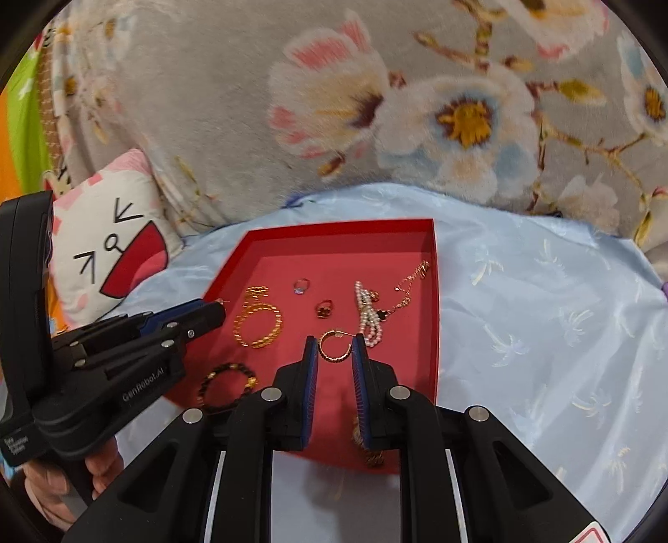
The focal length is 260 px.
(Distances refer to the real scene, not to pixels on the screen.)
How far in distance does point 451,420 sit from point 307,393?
4.9 cm

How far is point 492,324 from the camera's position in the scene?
0.214 m

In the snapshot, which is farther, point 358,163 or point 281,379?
point 358,163

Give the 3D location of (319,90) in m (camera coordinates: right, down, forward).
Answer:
(-0.020, -0.231, 0.253)

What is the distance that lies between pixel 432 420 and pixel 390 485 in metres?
0.135

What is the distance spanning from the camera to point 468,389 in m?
0.182

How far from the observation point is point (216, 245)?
0.440 meters

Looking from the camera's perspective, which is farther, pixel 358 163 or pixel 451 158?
pixel 358 163

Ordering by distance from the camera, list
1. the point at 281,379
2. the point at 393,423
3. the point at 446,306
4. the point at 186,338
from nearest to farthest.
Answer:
1. the point at 393,423
2. the point at 281,379
3. the point at 186,338
4. the point at 446,306

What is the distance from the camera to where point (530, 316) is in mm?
200

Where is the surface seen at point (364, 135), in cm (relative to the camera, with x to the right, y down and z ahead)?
(3.7, -18.6, 29.4)

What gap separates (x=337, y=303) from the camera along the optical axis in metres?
0.275

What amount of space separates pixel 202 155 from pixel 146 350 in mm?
409

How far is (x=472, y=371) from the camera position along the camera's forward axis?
19.2 cm

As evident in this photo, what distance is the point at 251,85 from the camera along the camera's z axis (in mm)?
260

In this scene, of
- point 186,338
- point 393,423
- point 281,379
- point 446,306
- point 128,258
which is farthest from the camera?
point 128,258

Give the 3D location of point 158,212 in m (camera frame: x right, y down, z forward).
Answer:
(-0.403, -0.155, 0.472)

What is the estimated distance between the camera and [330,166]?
350mm

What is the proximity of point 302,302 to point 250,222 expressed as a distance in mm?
242

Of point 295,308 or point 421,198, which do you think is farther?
point 421,198

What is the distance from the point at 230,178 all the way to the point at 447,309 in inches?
15.90

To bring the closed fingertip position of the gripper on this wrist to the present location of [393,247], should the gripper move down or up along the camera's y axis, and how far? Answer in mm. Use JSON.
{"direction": "up", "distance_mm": 76}

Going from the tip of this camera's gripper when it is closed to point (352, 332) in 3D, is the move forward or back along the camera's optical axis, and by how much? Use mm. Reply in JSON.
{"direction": "forward", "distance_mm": 117}

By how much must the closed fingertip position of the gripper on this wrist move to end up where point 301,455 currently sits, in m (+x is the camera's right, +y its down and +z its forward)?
(-0.029, 0.104, 0.043)

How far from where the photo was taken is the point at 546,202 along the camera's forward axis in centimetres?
26.5

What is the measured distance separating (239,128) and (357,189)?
0.677 ft

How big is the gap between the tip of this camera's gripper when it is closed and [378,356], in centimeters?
10.5
